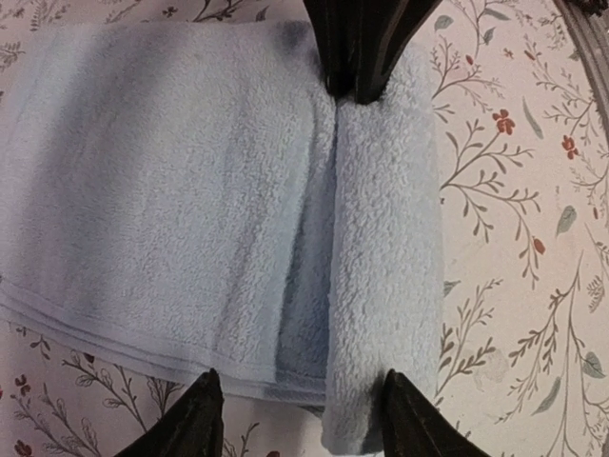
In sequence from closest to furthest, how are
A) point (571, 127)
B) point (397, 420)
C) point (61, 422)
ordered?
point (397, 420) → point (61, 422) → point (571, 127)

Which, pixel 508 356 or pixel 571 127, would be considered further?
pixel 571 127

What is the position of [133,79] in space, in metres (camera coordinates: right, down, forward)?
(-0.088, -0.076, 0.144)

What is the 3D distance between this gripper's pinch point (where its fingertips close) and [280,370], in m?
0.03

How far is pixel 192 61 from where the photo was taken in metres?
0.14

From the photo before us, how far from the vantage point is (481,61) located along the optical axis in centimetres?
17.7

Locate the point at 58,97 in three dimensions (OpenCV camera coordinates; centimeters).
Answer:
(-14.5, -7.5, 14.6)

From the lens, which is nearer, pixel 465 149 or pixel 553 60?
pixel 465 149

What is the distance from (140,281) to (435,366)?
0.12 meters

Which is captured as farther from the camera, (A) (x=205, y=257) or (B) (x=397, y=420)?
(A) (x=205, y=257)

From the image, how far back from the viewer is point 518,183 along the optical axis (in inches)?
6.22

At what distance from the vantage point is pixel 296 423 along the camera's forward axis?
12.5cm

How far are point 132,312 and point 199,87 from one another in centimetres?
10.8

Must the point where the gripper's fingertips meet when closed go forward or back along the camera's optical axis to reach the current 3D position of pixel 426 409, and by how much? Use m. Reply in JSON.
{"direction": "back", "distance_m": 0.026}

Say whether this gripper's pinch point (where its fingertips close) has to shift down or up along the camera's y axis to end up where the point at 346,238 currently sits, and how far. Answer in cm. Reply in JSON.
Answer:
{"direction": "up", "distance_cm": 4.7}

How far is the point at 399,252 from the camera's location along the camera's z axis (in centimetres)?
10.9

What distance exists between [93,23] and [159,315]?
0.666ft

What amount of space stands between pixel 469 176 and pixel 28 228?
238mm

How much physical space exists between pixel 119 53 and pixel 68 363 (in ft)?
0.56

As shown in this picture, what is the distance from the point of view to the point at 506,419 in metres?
0.13

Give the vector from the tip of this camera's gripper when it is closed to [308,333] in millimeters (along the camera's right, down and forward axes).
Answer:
(2, -10, 27)

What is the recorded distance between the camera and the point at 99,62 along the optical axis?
14.9cm

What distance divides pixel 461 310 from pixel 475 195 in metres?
0.06

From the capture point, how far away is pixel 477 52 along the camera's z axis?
7.04 inches

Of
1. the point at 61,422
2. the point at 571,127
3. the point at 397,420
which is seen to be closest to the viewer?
the point at 397,420

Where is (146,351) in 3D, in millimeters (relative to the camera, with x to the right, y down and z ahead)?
(-67, 55, 122)

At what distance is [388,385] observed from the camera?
3.46 inches
